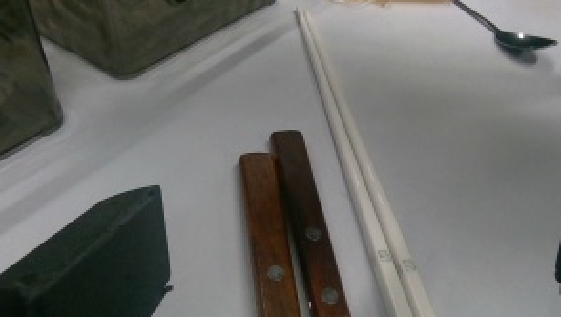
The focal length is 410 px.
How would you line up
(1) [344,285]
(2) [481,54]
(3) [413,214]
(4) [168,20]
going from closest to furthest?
(1) [344,285], (3) [413,214], (4) [168,20], (2) [481,54]

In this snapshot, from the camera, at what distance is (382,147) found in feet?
0.70

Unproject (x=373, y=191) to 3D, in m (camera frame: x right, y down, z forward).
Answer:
(0.044, 0.016, 0.190)

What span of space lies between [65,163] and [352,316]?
0.14m

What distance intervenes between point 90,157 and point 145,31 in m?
0.07

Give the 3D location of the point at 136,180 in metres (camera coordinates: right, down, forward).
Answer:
(-0.061, 0.010, 0.183)

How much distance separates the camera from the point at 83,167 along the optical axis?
18.5cm

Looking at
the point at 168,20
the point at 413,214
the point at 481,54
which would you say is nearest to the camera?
the point at 413,214

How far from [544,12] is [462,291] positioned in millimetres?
350

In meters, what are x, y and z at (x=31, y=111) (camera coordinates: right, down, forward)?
(-0.104, -0.019, 0.185)

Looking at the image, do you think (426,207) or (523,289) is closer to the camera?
(523,289)

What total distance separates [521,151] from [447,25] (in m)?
0.15

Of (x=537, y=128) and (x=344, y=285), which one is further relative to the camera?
(x=537, y=128)

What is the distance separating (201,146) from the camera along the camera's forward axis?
0.20 m

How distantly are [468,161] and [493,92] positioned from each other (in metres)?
0.08

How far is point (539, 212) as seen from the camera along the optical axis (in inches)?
7.61

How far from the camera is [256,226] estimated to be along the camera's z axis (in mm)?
159

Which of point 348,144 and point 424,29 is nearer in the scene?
point 348,144

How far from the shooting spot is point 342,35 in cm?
29.6

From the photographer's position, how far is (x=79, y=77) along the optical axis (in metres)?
0.23

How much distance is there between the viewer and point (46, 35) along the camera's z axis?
0.24 metres

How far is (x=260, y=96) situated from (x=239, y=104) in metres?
0.01

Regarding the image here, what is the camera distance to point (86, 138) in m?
0.20
